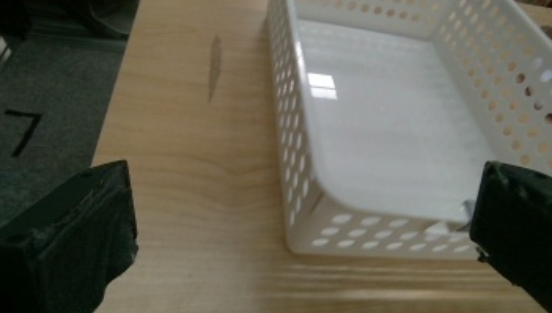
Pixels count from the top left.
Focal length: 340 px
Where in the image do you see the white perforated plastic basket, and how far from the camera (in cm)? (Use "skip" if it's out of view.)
(343, 238), 17.9 centimetres
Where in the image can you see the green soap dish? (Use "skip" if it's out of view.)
skip
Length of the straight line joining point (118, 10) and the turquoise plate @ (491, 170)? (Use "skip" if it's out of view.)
skip
